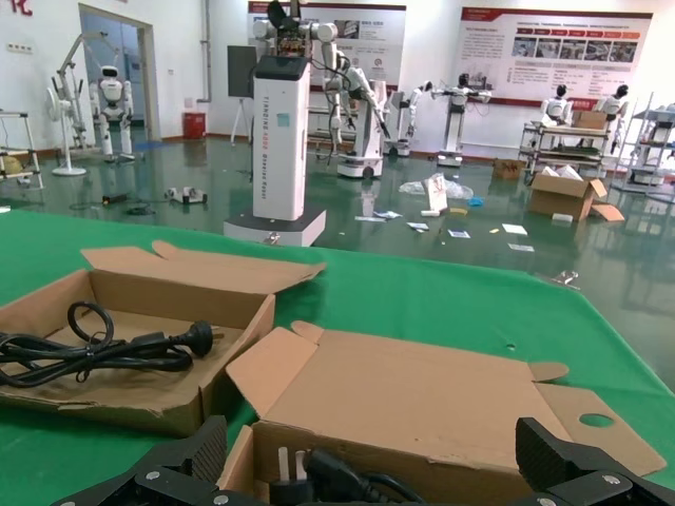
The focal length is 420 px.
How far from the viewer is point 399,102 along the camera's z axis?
681.4 centimetres

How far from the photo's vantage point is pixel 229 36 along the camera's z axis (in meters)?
6.846

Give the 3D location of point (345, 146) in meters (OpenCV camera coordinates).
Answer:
(0.081, -1.582, 5.970)

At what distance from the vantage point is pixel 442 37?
6.439 m

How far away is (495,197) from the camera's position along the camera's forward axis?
508.4cm

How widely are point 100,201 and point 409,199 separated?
3.186 meters

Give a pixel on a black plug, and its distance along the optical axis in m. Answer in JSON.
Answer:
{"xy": [317, 480], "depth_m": 0.261}

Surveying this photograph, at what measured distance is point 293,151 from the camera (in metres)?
2.542

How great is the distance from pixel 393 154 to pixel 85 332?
278.63 inches

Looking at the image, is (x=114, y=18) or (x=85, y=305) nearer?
(x=85, y=305)

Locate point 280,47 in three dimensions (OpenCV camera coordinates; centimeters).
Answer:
(-36.6, -127.2, 251.5)

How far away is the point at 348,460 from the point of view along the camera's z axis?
280mm

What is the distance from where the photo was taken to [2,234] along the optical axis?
75.8 cm

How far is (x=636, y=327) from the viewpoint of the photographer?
2229mm

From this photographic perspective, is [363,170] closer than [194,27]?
Yes

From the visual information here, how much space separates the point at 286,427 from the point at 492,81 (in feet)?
23.731

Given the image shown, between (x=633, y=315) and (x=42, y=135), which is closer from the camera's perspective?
(x=633, y=315)

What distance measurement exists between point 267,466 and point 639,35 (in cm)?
777.5
